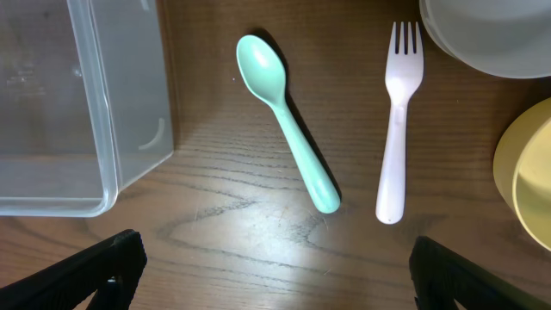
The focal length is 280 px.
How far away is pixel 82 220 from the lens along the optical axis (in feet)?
0.969

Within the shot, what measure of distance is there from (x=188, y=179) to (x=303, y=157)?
11.2 centimetres

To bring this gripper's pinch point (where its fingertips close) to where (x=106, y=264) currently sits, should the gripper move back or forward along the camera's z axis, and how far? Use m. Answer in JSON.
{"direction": "back", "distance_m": 0.018}

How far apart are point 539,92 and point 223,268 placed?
0.301 metres

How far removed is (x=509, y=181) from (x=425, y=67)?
0.095 meters

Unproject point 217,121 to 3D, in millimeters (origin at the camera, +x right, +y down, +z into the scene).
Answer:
(-48, -28, 243)

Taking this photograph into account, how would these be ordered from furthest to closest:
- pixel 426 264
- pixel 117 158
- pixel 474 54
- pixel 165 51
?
pixel 165 51, pixel 474 54, pixel 117 158, pixel 426 264

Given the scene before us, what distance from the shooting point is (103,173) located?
0.154 meters

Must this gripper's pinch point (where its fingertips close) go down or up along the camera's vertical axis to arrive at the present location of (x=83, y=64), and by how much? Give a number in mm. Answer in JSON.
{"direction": "up", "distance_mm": 81}

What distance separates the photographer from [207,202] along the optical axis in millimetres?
266

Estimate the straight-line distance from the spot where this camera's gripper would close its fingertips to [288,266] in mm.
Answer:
190

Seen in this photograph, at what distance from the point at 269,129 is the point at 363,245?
135mm

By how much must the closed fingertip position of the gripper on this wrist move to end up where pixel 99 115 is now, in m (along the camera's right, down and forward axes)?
(-0.092, -0.055, 0.053)

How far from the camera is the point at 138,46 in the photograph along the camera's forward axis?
20.9 cm

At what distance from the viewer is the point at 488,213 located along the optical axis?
226 millimetres

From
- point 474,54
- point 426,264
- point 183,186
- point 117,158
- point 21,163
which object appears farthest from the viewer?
point 21,163

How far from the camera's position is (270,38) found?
8.61 inches

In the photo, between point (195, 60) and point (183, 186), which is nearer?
point (195, 60)

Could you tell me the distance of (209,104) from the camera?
24.1 cm

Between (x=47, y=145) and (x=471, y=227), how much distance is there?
0.400 m

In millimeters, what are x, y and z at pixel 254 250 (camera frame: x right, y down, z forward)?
(-18, 93, 271)

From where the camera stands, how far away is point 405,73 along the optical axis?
201 millimetres

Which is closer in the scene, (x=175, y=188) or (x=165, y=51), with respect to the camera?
(x=165, y=51)

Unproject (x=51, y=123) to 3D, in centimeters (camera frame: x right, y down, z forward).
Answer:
(-21.6, -3.0, 27.0)

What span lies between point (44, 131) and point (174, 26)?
17.3 centimetres

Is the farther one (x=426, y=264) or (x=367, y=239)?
(x=367, y=239)

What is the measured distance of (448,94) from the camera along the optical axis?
209mm
